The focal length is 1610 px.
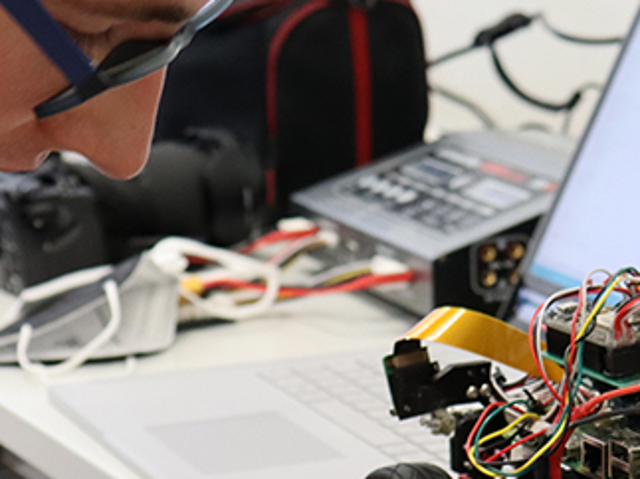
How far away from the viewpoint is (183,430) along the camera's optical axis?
118 centimetres

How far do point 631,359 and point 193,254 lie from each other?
0.85 metres

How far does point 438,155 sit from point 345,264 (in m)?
0.15

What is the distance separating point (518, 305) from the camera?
1405 mm

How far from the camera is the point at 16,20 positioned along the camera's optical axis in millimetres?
682

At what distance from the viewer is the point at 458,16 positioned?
9.00ft

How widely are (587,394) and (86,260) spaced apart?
34.1 inches

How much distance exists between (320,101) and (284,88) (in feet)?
0.14

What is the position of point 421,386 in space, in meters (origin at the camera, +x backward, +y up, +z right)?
(-0.85, -0.08, 0.05)

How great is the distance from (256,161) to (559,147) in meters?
0.32

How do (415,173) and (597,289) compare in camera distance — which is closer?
(597,289)

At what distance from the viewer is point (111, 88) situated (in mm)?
730

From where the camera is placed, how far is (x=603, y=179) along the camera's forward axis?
1.37m

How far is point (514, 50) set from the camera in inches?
99.6

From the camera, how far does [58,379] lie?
1325 millimetres

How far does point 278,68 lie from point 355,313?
0.32 m

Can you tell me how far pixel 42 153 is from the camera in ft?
2.57

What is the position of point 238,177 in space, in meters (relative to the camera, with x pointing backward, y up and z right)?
(-1.68, 0.06, -0.08)

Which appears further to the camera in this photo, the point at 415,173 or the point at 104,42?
the point at 415,173

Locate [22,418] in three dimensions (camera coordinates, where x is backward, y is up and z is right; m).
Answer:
(-1.24, -0.14, -0.23)
